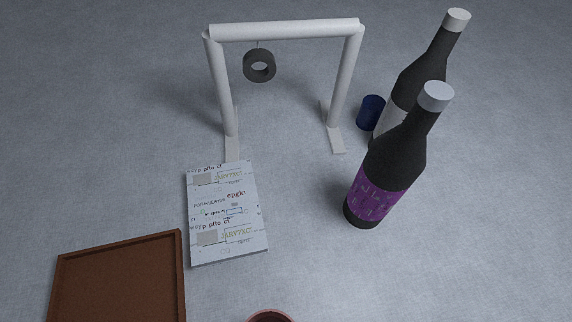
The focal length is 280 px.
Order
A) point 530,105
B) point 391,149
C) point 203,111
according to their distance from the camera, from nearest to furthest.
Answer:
point 391,149 < point 203,111 < point 530,105

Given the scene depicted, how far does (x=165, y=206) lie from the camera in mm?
524

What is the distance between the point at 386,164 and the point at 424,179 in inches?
10.75

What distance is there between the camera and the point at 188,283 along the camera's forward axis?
0.451m

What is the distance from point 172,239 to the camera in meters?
0.487

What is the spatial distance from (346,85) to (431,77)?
0.150 meters

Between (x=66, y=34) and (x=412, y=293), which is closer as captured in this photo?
(x=412, y=293)

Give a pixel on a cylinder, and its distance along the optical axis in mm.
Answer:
[369, 112], 593 mm

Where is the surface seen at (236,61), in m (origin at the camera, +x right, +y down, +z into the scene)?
(-0.137, -0.277, 0.769)

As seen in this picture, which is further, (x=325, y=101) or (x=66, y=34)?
(x=66, y=34)

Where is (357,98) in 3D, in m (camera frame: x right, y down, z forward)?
(0.180, -0.159, 0.702)

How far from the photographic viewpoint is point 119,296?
0.435m

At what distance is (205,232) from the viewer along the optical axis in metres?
0.475

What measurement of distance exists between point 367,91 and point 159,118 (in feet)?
1.692

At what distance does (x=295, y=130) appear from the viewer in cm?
63.8

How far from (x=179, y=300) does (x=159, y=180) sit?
23.6cm

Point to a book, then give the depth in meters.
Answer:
(224,214), 0.494 meters

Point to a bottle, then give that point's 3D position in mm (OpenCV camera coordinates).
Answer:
(395,160), at (136, -1, 346)

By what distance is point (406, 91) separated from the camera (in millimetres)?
447

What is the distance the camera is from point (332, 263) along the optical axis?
1.561 ft
